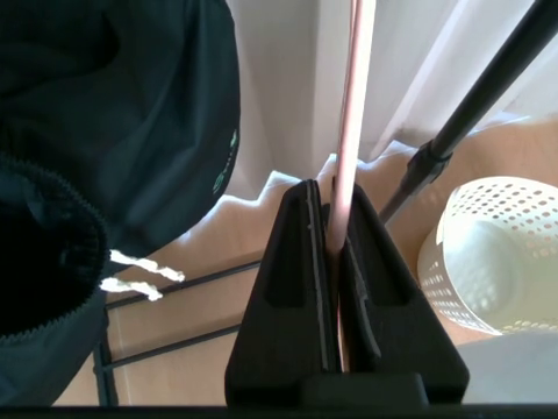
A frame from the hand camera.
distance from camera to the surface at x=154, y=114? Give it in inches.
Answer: about 13.5 in
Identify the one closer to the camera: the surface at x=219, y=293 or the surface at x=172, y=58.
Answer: the surface at x=172, y=58
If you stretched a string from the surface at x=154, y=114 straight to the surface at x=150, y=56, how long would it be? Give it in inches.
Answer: about 2.0 in
